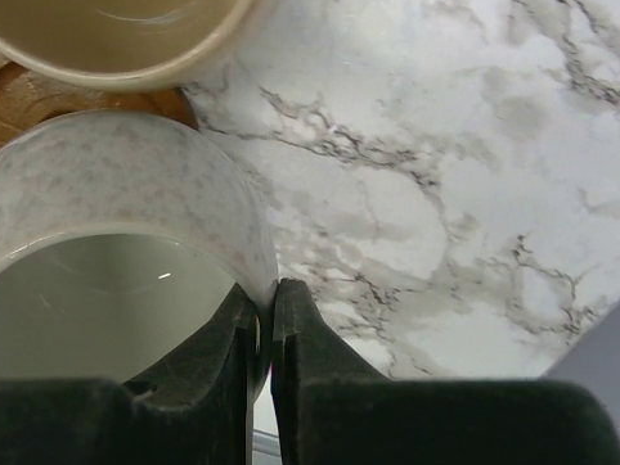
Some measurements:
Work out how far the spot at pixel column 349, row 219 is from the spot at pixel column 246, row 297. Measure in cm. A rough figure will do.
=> about 15 cm
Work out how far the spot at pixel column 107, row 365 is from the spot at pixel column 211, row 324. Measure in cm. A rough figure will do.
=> about 8 cm
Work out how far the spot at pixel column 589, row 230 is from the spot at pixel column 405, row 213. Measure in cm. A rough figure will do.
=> about 11 cm
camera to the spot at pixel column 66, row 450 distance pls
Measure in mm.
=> about 31 mm
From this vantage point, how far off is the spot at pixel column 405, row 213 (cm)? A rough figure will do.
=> about 27 cm
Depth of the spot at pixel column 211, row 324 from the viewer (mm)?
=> about 104 mm
